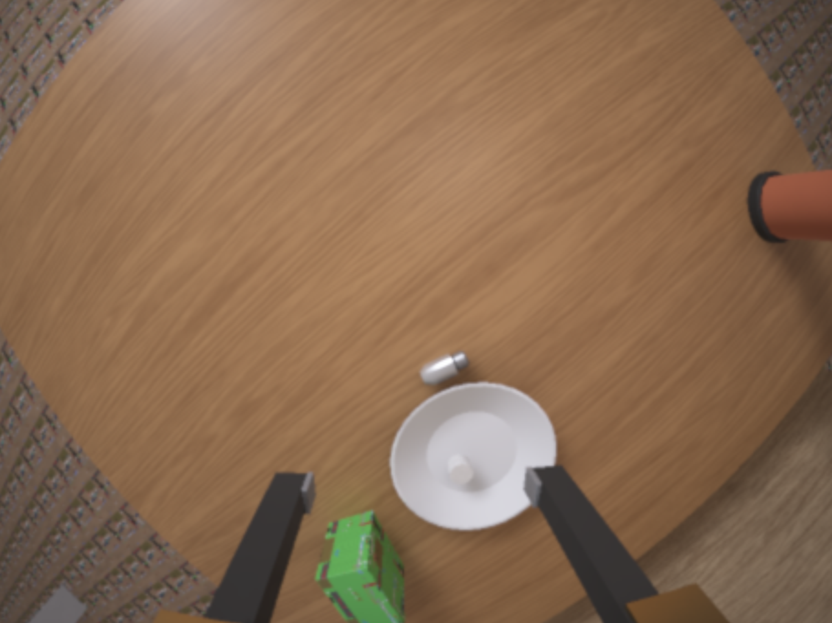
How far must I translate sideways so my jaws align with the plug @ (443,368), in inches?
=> right: 1.4 in
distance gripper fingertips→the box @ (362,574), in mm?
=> 257 mm
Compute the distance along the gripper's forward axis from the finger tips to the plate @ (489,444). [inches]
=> 9.8 in
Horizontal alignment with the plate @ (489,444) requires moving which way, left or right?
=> right
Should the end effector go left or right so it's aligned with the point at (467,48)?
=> right
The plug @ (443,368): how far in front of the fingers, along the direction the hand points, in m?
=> 0.232 m
